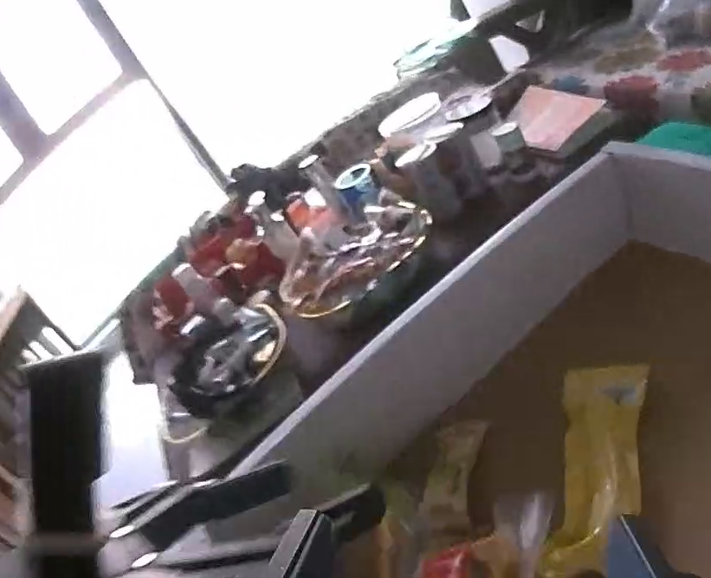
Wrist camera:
**What's the difference between how far the surface at (369, 55) is and how far the surface at (565, 43) is from the camera? I need it in mm. Leave out the unit.**
1517

**Q: distance between the surface at (369, 55) and the yellow packet located at (600, 451)? I need it in mm. Leave out the unit.**
2944

**Calculate the distance from the surface at (489, 321) to the surface at (302, 245). I need it in mm. Leave out the unit.**
498

**How far away from the viewer does the yellow packet located at (600, 451) sit? I need it in mm. Leave out the unit.**
304

